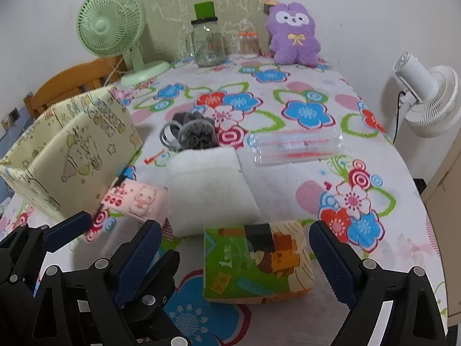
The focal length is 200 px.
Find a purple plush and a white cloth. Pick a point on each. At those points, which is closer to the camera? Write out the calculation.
Purple plush: at (290, 26), depth ≈ 40.2 cm
White cloth: at (210, 193), depth ≈ 16.1 cm
Compare the depths: 16.1 < 40.2
Answer: white cloth
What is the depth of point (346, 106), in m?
0.29
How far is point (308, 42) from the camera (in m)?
0.41
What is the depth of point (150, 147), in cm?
25.7
